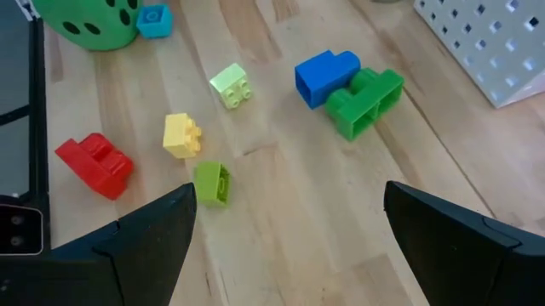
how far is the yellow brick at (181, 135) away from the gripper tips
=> That's about 16.5 cm.
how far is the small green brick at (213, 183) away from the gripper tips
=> That's about 12.8 cm.
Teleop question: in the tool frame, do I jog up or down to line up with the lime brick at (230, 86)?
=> The gripper should go up.
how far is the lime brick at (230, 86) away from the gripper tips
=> That's about 17.5 cm.
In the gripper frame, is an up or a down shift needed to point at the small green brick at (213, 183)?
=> Move down.
